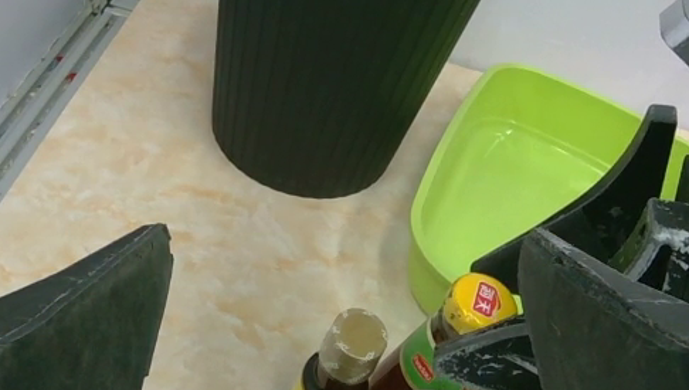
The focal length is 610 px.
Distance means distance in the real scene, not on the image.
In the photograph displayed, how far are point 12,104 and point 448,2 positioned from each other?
1.465 ft

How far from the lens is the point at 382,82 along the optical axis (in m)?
0.467

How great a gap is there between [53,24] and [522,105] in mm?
533

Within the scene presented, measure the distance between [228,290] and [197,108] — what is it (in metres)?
0.214

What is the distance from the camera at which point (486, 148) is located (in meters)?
0.678

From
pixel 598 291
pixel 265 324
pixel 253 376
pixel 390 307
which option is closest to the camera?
pixel 598 291

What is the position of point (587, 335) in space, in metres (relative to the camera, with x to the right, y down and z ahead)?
(0.042, 0.024, 0.108)

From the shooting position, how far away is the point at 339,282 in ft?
1.661

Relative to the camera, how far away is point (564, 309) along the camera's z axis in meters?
0.119

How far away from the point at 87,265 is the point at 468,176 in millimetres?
553

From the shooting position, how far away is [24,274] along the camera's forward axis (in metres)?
0.436

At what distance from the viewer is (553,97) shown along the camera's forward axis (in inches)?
26.84

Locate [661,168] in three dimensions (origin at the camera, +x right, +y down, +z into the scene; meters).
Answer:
(0.133, -0.011, 0.256)

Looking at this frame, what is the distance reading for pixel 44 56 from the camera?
2.150ft

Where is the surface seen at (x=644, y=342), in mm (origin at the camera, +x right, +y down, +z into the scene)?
(42, 21, 88)

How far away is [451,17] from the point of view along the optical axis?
439 millimetres

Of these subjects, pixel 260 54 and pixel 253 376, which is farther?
pixel 260 54

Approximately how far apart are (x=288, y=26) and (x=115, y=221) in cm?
20.8

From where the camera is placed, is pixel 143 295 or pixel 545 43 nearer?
pixel 143 295

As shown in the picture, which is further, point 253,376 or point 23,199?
point 23,199

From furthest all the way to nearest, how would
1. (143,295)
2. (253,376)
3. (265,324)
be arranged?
(265,324)
(253,376)
(143,295)

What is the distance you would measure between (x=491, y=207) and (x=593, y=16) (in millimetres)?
305

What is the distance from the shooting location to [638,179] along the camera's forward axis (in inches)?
10.27
